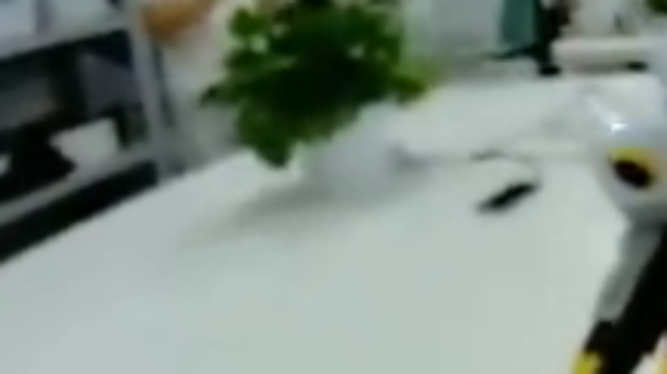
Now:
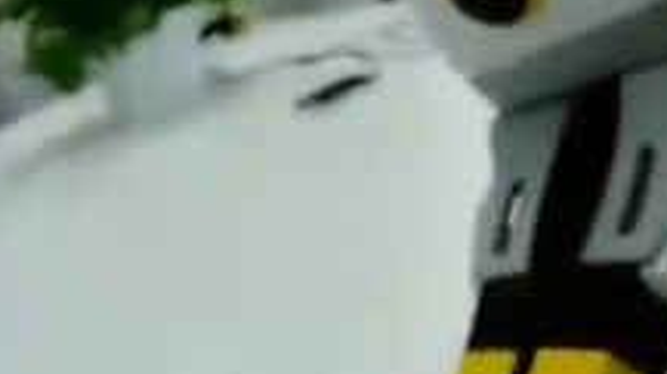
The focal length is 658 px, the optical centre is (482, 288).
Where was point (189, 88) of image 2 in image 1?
[379, 168]
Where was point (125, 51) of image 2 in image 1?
[329, 140]
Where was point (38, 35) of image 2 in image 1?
[249, 118]
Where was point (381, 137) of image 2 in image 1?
[546, 249]
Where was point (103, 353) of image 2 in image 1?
out of view
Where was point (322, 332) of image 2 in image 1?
out of view
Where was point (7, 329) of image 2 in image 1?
out of view
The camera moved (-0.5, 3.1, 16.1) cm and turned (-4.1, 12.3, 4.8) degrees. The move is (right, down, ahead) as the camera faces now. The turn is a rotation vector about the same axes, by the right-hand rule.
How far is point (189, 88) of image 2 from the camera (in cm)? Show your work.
Match in image 1: (379, 168)
Lens distortion: too large to triangulate
Estimated depth ≈ 73.9 cm
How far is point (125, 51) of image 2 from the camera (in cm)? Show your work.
Match in image 1: (329, 140)
Lens distortion: too large to triangulate
Estimated depth ≈ 65.3 cm
